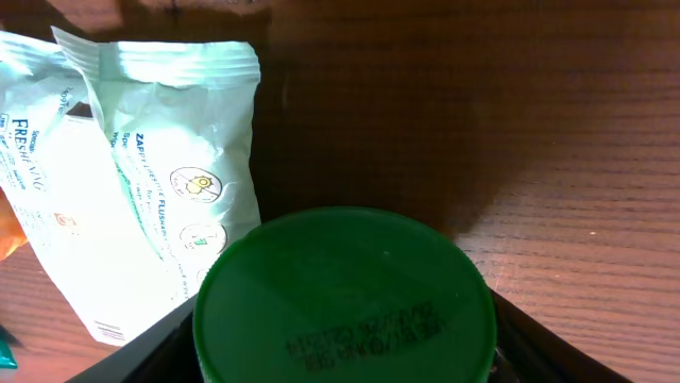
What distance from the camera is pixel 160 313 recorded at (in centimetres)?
11.6

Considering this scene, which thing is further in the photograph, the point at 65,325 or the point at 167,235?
the point at 65,325

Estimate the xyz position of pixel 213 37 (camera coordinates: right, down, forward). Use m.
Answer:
(-0.032, -0.040, 0.090)

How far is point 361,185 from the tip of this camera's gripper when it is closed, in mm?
38

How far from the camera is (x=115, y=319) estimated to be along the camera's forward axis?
12.1cm

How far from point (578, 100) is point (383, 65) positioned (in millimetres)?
48

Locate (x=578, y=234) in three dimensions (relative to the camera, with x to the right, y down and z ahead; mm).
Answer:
(71, 13, 101)

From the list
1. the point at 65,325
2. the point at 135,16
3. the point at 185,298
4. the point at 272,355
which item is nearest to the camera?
the point at 272,355

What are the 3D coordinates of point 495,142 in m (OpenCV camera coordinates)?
(0.042, -0.013, 0.091)

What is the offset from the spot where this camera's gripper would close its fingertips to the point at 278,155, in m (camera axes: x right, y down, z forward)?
(-0.017, -0.045, 0.009)

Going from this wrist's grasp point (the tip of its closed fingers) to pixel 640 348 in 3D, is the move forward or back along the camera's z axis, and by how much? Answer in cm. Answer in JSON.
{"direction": "forward", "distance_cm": 2.4}

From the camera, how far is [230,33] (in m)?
0.09

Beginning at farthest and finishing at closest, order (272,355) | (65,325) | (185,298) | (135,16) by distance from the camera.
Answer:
1. (65,325)
2. (185,298)
3. (135,16)
4. (272,355)

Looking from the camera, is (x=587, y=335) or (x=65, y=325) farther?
(x=65, y=325)

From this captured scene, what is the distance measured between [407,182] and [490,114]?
2.9cm

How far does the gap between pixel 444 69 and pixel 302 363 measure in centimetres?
7.3

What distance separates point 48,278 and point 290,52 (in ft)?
0.50

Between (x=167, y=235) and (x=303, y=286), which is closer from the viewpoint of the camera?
(x=303, y=286)

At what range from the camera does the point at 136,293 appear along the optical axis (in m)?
0.11

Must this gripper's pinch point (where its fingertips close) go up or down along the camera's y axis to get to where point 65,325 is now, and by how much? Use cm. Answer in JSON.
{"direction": "down", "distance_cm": 3.2}

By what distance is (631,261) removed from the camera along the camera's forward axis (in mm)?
102

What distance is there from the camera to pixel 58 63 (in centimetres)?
8.9

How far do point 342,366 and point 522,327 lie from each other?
0.120 feet

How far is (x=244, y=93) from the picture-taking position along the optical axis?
0.262 feet

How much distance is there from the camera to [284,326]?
0.07 meters

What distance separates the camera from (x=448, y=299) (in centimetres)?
7.0
